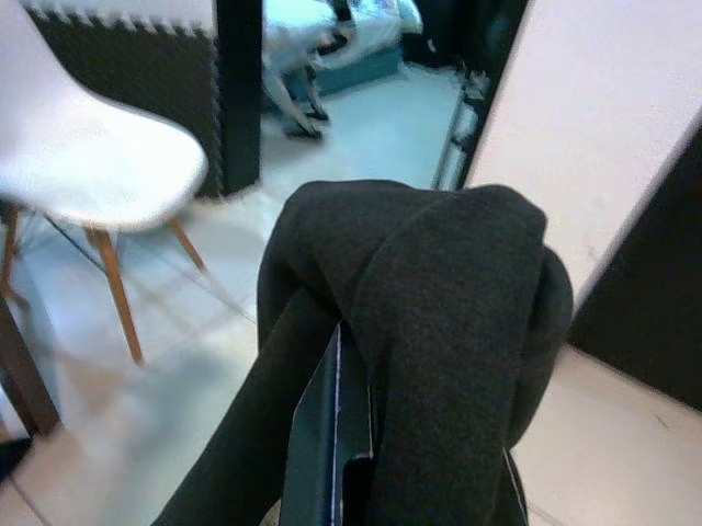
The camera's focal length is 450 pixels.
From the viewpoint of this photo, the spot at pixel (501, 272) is 7.2 centimeters away.
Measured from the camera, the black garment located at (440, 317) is 6.8 centimeters away.
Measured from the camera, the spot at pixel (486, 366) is 6.6 centimeters away.
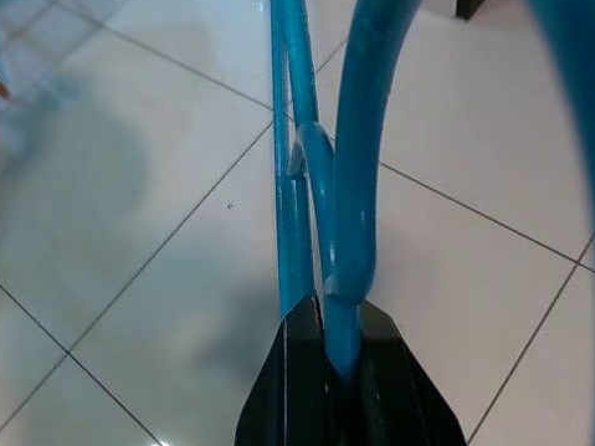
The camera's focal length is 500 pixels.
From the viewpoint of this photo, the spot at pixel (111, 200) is 91.2 centimeters away.
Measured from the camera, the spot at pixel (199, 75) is 101.5 centimeters away.
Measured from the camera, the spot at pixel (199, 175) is 89.9 centimeters away.
